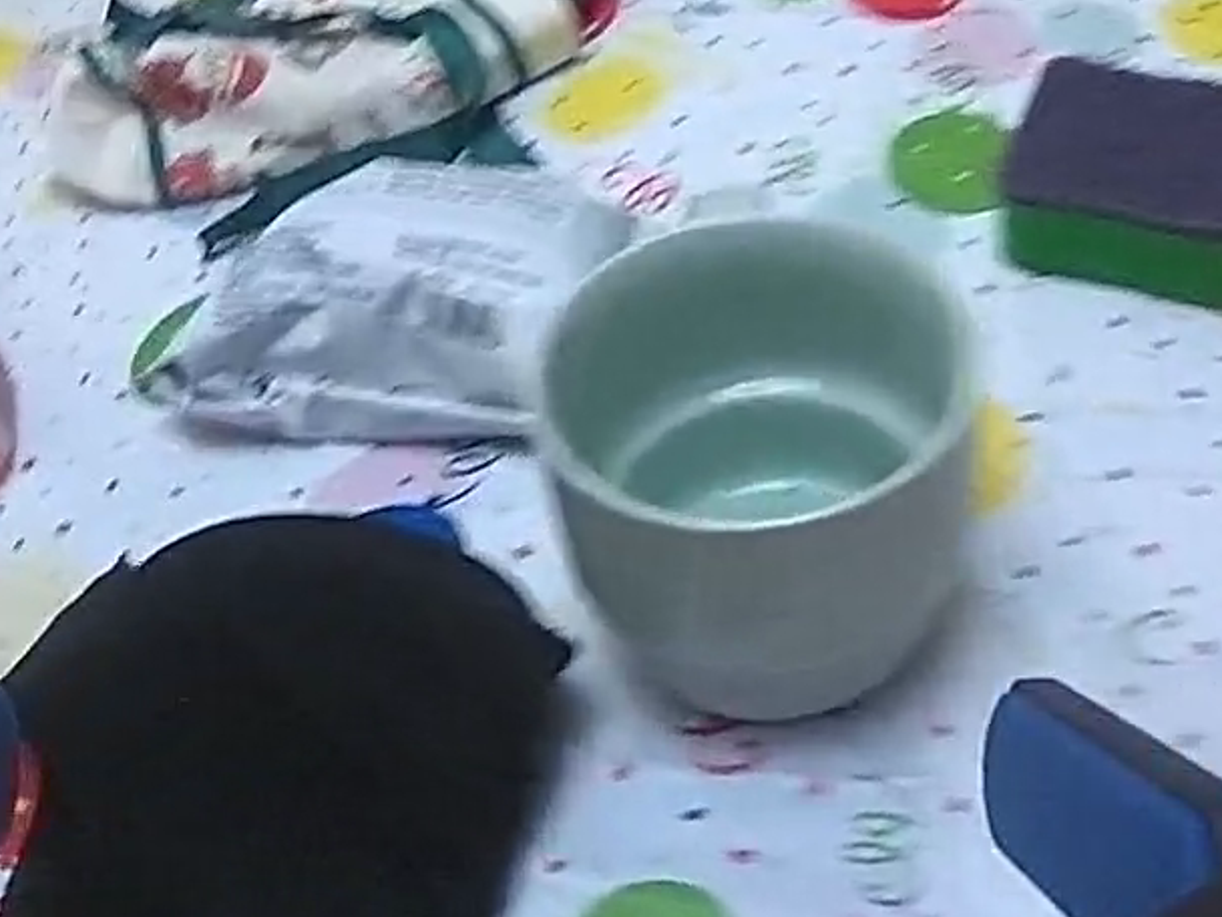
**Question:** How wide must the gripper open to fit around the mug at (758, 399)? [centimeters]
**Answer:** 7.3 cm

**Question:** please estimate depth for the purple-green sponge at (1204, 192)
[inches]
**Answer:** 13.6 in

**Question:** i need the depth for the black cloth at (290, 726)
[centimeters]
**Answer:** 28.3 cm

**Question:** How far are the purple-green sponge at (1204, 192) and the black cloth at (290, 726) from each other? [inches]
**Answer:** 9.9 in

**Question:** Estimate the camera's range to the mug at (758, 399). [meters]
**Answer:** 0.316 m

